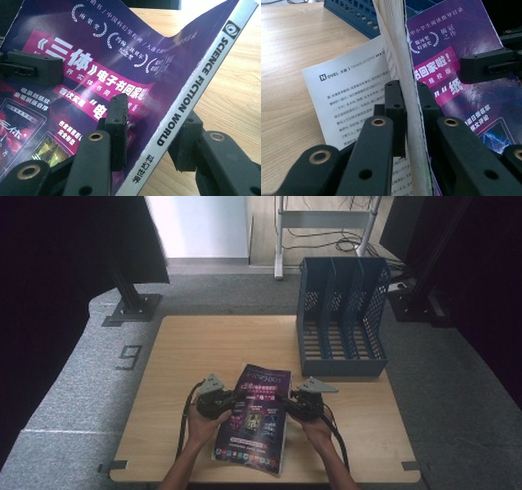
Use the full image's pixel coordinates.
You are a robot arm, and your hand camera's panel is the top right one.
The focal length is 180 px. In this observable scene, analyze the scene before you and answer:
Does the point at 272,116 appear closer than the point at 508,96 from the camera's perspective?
No

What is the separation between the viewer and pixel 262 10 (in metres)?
0.346

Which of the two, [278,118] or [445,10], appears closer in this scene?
[445,10]

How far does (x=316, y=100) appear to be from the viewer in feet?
0.575

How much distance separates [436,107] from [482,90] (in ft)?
0.327

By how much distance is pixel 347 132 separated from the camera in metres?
0.174

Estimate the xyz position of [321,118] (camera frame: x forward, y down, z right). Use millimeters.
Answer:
(176, 20, -69)

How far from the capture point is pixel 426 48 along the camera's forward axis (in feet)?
0.523

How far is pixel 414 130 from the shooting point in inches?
3.04

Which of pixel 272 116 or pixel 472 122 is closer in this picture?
pixel 472 122

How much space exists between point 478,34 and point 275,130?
22.0 cm

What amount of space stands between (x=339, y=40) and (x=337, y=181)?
0.313 m

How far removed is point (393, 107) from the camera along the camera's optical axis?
8.3cm

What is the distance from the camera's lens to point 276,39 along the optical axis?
0.290 meters

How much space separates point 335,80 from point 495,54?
145mm

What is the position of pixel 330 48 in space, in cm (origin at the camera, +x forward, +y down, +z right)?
(30.4, -8.5, -10.4)

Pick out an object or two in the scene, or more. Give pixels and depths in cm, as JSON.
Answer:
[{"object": "loose white printed page", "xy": [351, 101], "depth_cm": 17.3}]

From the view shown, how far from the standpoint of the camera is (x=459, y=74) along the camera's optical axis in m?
0.159
